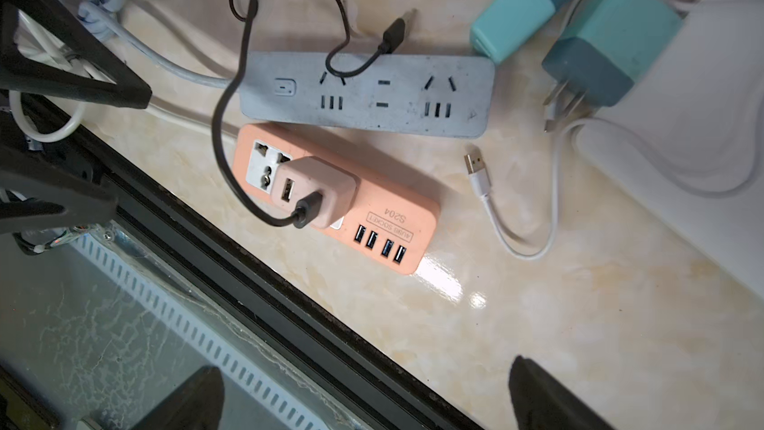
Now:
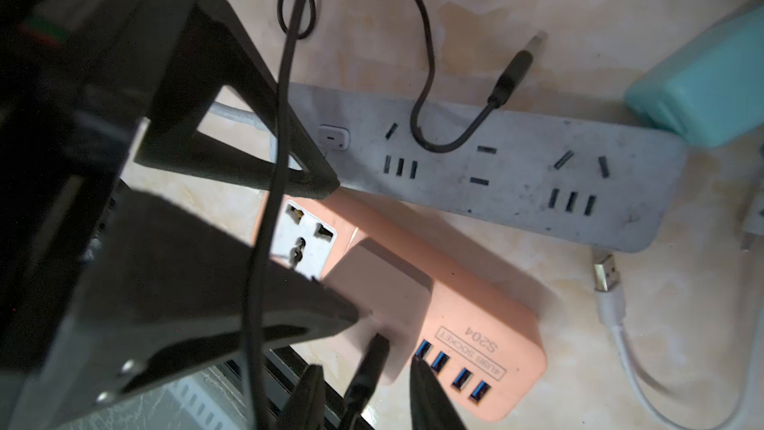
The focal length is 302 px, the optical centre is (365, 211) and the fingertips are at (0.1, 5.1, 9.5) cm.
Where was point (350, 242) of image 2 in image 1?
[299, 157]
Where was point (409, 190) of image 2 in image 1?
[339, 118]
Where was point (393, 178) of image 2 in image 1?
[328, 110]
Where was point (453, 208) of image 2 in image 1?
[368, 126]
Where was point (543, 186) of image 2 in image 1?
[420, 102]
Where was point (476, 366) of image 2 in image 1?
[395, 235]
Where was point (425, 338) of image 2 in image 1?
[360, 223]
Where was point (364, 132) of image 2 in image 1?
[305, 80]
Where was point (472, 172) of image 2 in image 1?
[376, 99]
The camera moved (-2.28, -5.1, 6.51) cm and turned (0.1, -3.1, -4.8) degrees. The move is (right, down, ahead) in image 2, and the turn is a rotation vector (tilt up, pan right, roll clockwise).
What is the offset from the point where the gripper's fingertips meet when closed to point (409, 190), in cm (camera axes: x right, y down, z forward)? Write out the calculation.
In image 1: (339, 118)
Lens distortion: small, but non-square pixels can throw off triangulation
Estimated depth ≈ 14.3 cm
Right of the camera = (x - centre x) * depth / focal length = (409 - 365) * 14.3 / 302 = 2.1 cm
Down from the camera = (y - centre y) * depth / focal length = (190 - 211) * 14.3 / 302 = -1.0 cm
Offset = (right, down, depth) - fingertips = (2.1, -1.0, 14.3) - (0.1, 5.1, 9.5) = (2.0, -6.1, 4.8) cm
Between the fingers? no
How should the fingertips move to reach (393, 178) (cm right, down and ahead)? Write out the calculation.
In image 1: (328, 110)
Lens distortion: small, but non-square pixels can throw off triangulation
Estimated depth ≈ 14.4 cm
Right of the camera = (x - centre x) * depth / focal length = (393 - 365) * 14.4 / 302 = 1.3 cm
Down from the camera = (y - centre y) * depth / focal length = (178 - 211) * 14.4 / 302 = -1.6 cm
Offset = (right, down, depth) - fingertips = (1.3, -1.6, 14.4) - (0.1, 5.1, 9.5) = (1.2, -6.7, 4.9) cm
Between the fingers? no
